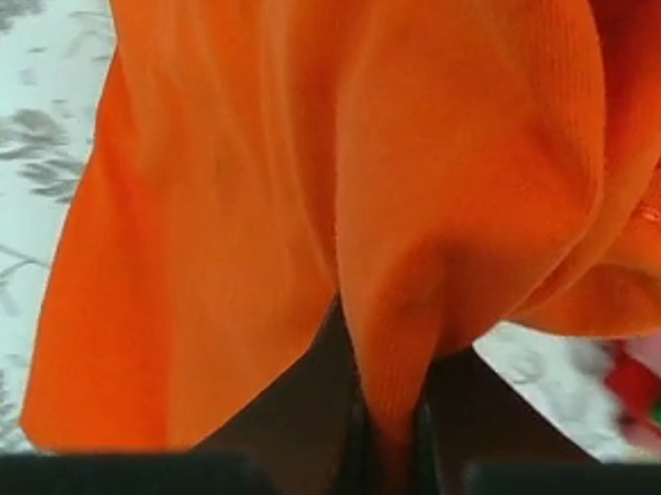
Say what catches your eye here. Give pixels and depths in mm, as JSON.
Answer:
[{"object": "cloth", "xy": [425, 105], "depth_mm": 98}]

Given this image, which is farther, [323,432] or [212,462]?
[323,432]

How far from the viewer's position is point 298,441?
0.083 m

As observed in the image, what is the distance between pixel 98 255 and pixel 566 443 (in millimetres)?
224

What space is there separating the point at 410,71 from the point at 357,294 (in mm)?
26

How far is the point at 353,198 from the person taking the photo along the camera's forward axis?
0.340 feet

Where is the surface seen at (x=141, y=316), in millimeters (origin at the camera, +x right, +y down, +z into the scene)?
(-56, 20, 277)

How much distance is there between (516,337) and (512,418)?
24.6 centimetres

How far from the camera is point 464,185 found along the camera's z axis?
9.3 centimetres

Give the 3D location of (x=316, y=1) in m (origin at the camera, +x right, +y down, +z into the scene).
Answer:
(-0.002, -0.031, 0.111)

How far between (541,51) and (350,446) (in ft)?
0.138

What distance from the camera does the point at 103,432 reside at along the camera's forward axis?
0.285 m

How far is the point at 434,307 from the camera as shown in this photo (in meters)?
0.100

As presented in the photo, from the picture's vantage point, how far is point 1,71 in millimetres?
309

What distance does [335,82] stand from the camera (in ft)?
0.370

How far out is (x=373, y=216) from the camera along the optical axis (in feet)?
0.328
